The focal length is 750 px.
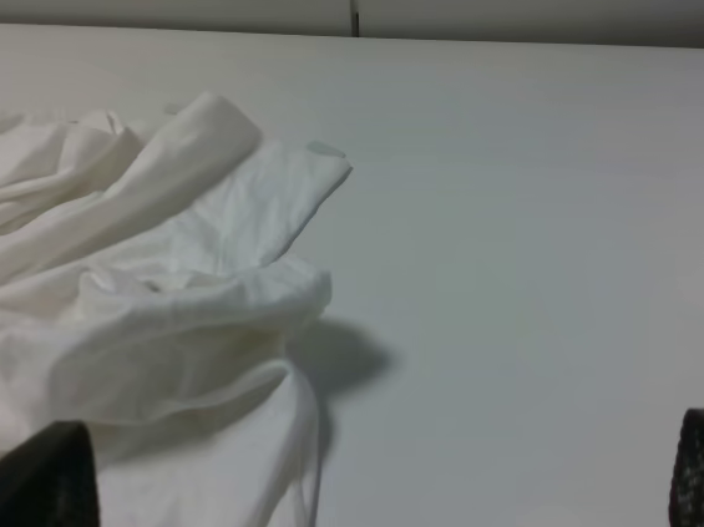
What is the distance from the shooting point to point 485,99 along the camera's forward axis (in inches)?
23.47

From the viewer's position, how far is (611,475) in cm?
36.9

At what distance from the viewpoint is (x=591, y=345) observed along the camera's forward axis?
16.73 inches

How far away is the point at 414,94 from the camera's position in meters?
0.606

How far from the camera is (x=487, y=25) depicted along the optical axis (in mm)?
655

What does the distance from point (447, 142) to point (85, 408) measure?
0.318 m

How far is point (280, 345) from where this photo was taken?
40.8 cm

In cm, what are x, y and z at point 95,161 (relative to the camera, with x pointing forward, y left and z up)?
(50.4, 17.0, 6.8)

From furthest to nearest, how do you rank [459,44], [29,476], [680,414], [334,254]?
[459,44], [334,254], [680,414], [29,476]

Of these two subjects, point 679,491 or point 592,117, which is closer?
point 679,491

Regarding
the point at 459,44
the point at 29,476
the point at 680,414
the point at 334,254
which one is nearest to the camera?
the point at 29,476

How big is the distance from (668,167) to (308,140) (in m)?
0.258

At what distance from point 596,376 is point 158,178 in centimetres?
30.4

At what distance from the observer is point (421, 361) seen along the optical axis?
0.424 metres

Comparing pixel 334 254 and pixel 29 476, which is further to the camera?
pixel 334 254

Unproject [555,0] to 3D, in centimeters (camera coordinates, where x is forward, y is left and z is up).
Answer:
(63.4, -16.8, 21.8)

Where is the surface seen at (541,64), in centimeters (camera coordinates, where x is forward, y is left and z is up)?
(62.5, -15.6, 16.4)

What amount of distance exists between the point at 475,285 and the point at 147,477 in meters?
0.219

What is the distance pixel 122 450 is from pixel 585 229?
312mm

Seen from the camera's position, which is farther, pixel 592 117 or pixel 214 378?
pixel 592 117

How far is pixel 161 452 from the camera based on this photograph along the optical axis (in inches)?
15.36

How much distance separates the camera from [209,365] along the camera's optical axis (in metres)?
0.394

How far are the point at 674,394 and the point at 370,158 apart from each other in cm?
26.3
